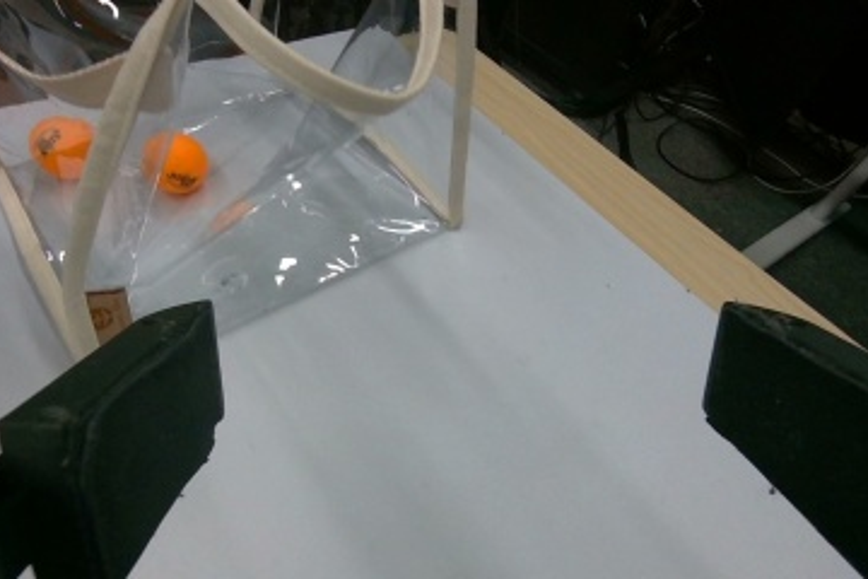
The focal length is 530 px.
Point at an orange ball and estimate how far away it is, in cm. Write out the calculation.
Pixel: (63, 133)
Edges: (49, 173), (66, 120)
Size in the image = √((66 - 49)² + (173 - 120)²) = 56 px
Physical size ≈ 3.6 cm
Depth = focal length · physical size / size in the image = 530 · 3.6 / 56 = 34.1 cm
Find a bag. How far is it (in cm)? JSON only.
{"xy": [218, 167], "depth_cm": 38.4}
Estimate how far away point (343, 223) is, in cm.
36.6
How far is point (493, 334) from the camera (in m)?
0.326
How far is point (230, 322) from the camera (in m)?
0.308
